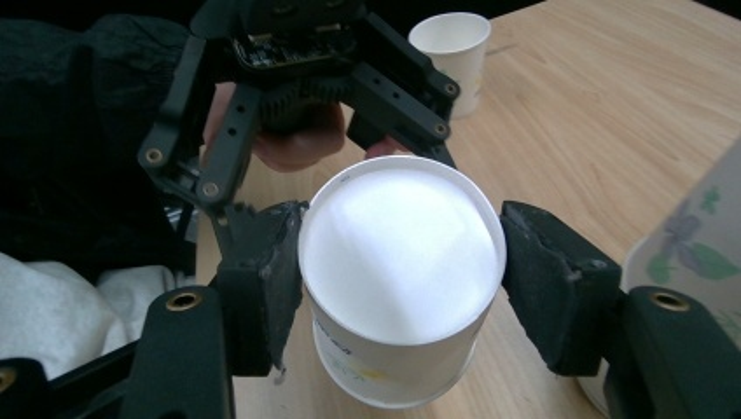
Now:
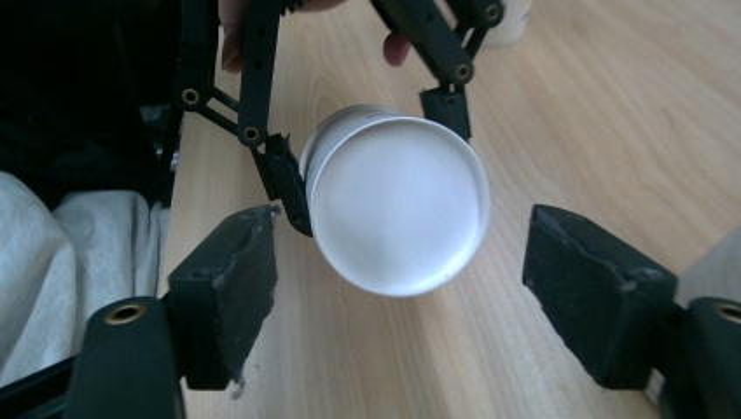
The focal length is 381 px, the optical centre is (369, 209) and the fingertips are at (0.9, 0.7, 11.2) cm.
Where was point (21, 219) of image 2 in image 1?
[83, 304]
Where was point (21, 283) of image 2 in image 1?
[88, 357]
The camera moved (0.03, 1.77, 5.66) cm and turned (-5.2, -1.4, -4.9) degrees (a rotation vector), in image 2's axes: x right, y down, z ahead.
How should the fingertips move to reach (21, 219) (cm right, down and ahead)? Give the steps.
Same point in image 1: (83, 304)
Lens distortion: small
Without the rotation = (83, 304) rotated by (5.2, 1.4, 4.9) degrees = (96, 243)
Shift in x = 96 - 21 = 75 px
Pixels from centre = 96 - 369 = -273 px
Depth = (focal length * move right - pixels from centre * move ahead) / shift = (381 * 0.03 - (-273) * 5.66) / 75 = (11.43 - (-1545.18)) / 75 = 1556.61 / 75 = 20.8 cm
Right of the camera: about -19.2 cm
Down from the camera: about 0.6 cm
From the fingertips = (right, down, depth) - fingertips = (-19.2, 0.6, 20.8) - (0.9, 0.7, 11.2) = (-20.1, -0.1, 9.6) cm
Between the fingers? no
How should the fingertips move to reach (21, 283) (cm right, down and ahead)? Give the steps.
Same point in image 1: (88, 357)
Lens distortion: small
Without the rotation = (88, 357) rotated by (5.2, 1.4, 4.9) degrees = (100, 294)
Shift in x = 100 - 21 = 79 px
Pixels from centre = 100 - 369 = -269 px
Depth = (focal length * move right - pixels from centre * move ahead) / shift = (381 * 0.03 - (-269) * 5.66) / 79 = (11.43 - (-1522.54)) / 79 = 1533.97 / 79 = 19.4 cm
Right of the camera: about -17.9 cm
Down from the camera: about 3.8 cm
From the fingertips = (right, down, depth) - fingertips = (-17.9, 3.8, 19.4) - (0.9, 0.7, 11.2) = (-18.8, 3.1, 8.2) cm
Between the fingers? no
